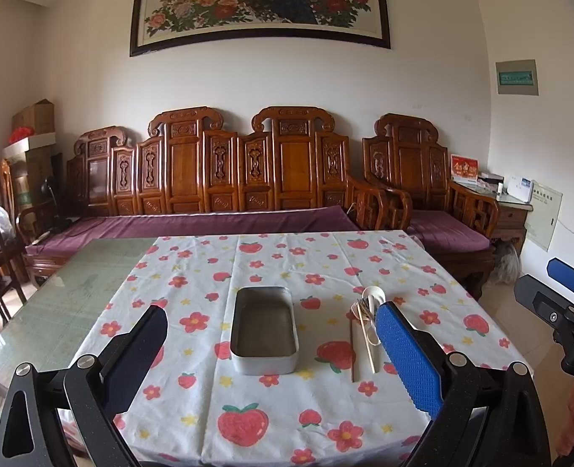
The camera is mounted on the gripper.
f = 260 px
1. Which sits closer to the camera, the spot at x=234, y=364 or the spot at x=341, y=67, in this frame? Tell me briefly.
Closer: the spot at x=234, y=364
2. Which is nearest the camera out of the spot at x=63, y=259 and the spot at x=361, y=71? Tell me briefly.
The spot at x=63, y=259 is nearer the lens.
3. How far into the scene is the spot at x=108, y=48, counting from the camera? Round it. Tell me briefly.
Around 1.20 m.
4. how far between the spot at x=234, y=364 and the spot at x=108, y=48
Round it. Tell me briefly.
Approximately 2.15 m.
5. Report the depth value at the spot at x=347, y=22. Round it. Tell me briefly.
1.28 m from the camera.
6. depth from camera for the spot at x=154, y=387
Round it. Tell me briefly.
About 0.36 m from the camera.
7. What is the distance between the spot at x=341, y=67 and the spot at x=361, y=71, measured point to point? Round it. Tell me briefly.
About 0.14 m.
